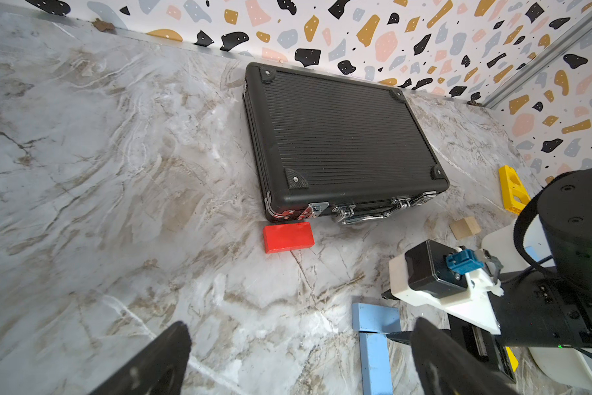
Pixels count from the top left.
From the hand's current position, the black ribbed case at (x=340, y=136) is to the right.
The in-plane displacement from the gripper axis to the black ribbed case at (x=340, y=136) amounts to 2.2 in right and 1.1 in up.
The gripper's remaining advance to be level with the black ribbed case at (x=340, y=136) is 9.9 in.
